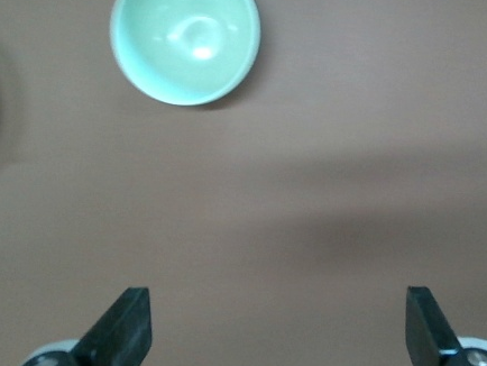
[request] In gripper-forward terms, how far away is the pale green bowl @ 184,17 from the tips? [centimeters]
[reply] Around 28.7 centimeters to go.
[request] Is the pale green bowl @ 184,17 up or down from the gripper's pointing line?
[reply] The gripper should go up.
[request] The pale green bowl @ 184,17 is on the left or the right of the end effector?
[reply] Should be left.
